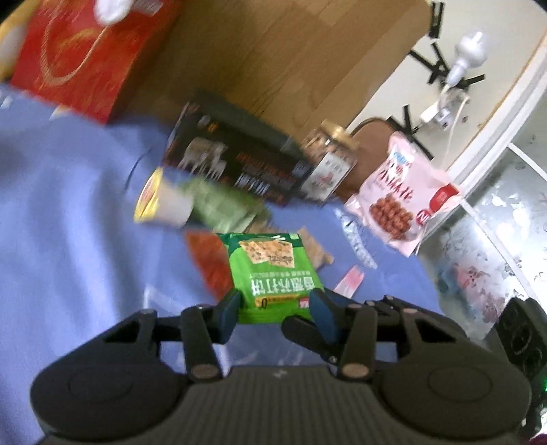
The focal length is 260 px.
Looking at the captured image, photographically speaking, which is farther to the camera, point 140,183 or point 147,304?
point 140,183

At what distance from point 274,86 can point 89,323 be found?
1.483ft

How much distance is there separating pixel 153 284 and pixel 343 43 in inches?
19.00

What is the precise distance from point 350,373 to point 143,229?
0.196m

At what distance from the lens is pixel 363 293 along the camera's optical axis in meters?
0.343

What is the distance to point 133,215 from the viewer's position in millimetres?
198

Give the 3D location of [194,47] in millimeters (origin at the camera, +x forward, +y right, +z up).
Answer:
(321, -142, 312)

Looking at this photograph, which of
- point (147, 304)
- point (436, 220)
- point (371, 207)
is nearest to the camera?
point (147, 304)

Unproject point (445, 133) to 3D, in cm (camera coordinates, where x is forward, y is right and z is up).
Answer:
(55.6, 45.9, 28.2)

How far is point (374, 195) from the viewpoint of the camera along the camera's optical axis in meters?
0.564

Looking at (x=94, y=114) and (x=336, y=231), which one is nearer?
(x=94, y=114)

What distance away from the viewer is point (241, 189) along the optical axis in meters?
0.347

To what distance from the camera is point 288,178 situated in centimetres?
35.8

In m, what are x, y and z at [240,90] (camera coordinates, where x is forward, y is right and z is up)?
(0.404, -0.070, 0.261)

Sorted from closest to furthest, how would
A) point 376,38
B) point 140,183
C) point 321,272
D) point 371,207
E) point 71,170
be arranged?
point 71,170, point 140,183, point 321,272, point 376,38, point 371,207

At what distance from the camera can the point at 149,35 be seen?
0.205m

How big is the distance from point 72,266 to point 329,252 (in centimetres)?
32.7

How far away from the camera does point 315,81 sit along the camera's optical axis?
417 millimetres

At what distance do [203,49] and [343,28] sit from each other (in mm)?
250

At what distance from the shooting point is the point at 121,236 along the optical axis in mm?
175

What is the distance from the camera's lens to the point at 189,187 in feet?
0.801

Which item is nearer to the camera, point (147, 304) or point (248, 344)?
point (147, 304)

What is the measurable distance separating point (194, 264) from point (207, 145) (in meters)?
0.154
